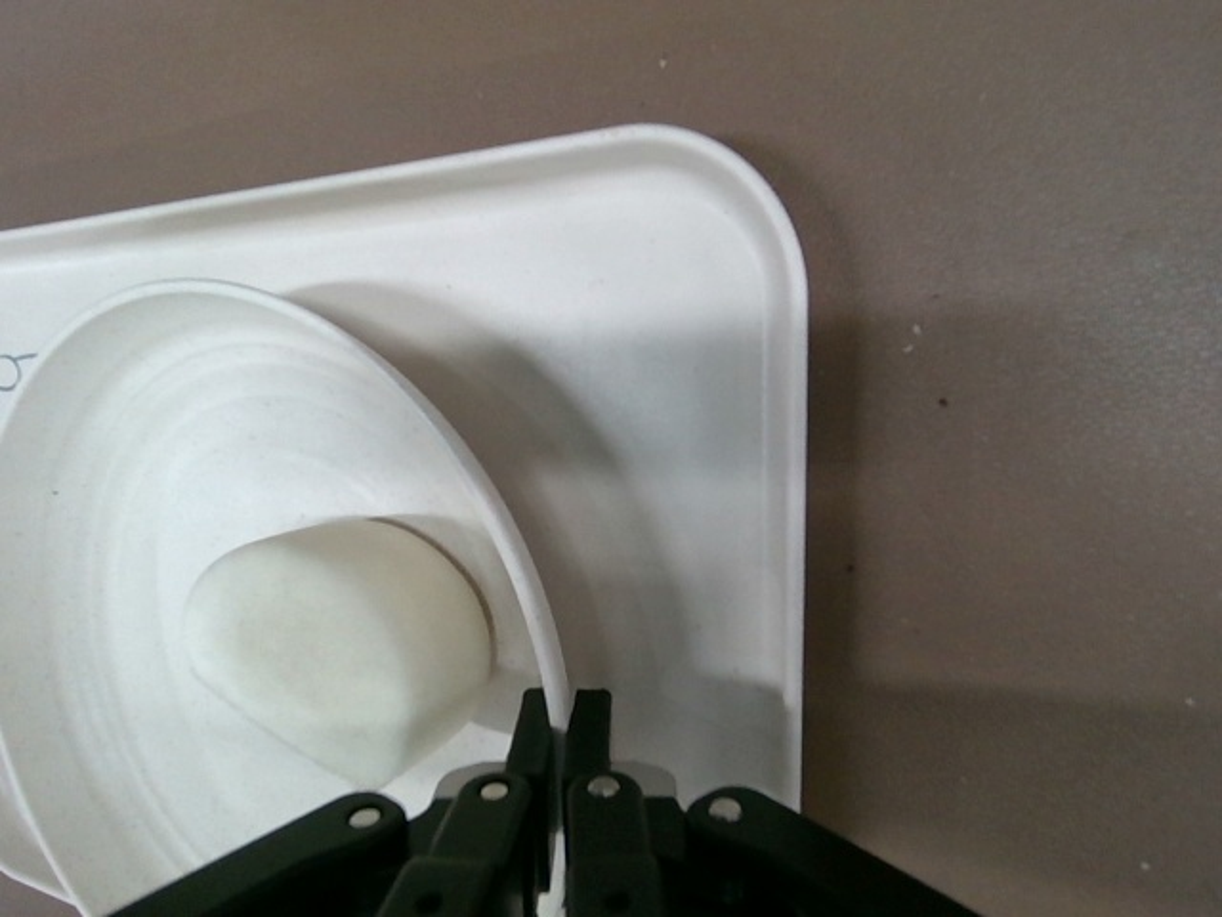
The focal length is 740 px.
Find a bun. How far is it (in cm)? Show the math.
Location: (337, 640)
Edge pixels: (237, 551), (461, 722)
Size in pixels = sqrt((461 - 237)**2 + (722 - 551)**2) = 282 px
True size ~ 6.1 cm
Distance = focal length * true size / size in pixels = 740 * 6.1 / 282 = 16.0 cm
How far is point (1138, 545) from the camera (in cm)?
12.6
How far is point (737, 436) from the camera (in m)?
0.144
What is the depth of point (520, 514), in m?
0.165
